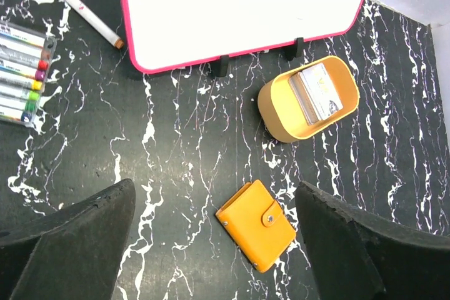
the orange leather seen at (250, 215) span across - 10.8 cm
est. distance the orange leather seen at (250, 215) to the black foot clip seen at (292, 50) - 27.8 cm
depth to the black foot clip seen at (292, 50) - 44.4 cm
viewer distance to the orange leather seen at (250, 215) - 36.5 cm
